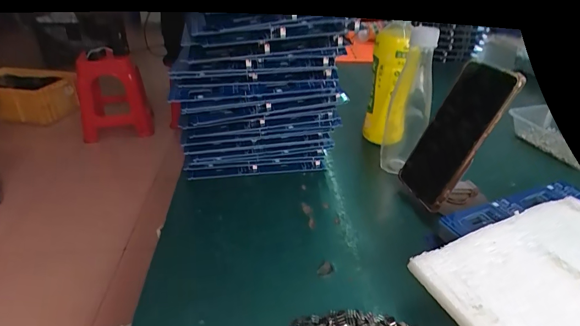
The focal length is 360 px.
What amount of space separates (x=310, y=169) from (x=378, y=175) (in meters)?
0.106

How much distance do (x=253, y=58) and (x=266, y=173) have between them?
0.175 meters

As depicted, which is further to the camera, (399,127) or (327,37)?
(399,127)

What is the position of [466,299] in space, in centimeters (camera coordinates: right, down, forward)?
(13.4, 10.4, 27.5)

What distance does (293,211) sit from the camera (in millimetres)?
424

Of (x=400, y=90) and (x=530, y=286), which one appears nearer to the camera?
(x=530, y=286)

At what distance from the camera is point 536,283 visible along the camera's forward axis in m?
0.283

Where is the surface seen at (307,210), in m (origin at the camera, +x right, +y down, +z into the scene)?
(0.021, 0.057, 0.435)

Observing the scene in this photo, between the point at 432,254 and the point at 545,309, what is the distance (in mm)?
85

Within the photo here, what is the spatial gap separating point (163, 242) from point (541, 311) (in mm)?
352

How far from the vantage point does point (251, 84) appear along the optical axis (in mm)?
433

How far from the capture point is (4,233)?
1467 mm

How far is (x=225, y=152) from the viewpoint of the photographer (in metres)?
0.485

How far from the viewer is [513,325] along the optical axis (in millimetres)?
257

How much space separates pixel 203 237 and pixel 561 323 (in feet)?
1.062

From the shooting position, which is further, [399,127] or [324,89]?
[399,127]

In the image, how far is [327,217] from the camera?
426 millimetres

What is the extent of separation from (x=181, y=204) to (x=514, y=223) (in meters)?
0.366

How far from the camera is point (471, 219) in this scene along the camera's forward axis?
14.70 inches

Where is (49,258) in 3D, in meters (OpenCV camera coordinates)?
(-1.029, 0.408, 1.546)

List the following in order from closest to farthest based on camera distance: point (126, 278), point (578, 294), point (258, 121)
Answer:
point (578, 294)
point (258, 121)
point (126, 278)

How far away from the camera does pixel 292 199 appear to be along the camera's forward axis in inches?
17.47

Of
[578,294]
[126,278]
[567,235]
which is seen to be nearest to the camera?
[578,294]
